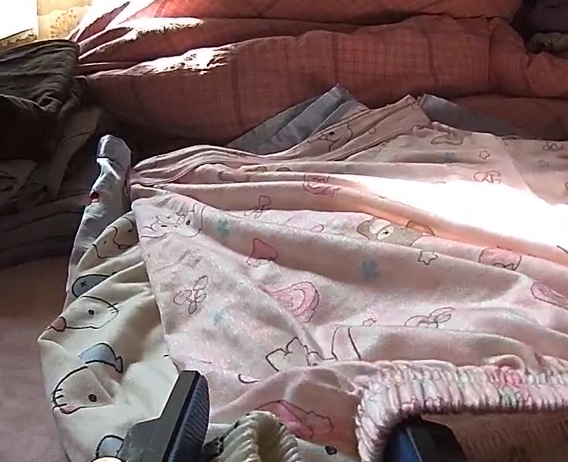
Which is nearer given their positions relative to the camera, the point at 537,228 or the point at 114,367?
the point at 114,367

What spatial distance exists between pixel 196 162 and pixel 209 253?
0.488 feet

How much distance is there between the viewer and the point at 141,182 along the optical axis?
36.5 cm

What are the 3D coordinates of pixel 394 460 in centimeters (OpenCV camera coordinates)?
(2.4, 5.0, 8.8)

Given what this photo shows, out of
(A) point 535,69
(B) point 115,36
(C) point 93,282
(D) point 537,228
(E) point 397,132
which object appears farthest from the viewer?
(B) point 115,36

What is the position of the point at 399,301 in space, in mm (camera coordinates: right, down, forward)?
(47, 28, 178)

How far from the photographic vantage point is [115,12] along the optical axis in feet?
2.007

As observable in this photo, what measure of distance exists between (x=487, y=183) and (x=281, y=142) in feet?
0.699

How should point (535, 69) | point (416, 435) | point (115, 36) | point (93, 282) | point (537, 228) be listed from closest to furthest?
point (416, 435) → point (537, 228) → point (93, 282) → point (535, 69) → point (115, 36)

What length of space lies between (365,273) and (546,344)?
0.088m

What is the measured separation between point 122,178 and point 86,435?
0.868 ft

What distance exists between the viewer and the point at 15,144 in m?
0.309

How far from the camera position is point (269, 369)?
0.513 feet

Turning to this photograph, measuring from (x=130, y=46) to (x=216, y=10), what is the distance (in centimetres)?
11.8

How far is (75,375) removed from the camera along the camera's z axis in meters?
0.161

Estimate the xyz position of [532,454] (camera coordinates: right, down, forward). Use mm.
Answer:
(63, 56, 92)

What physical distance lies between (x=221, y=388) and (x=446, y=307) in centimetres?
8.9

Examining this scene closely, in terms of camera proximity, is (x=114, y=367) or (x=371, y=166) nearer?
(x=114, y=367)

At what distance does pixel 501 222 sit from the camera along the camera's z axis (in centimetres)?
20.7

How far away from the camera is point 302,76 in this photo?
1.483 ft

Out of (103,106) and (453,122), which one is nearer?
(453,122)

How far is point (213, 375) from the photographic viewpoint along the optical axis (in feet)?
0.515

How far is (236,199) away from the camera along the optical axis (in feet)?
0.991
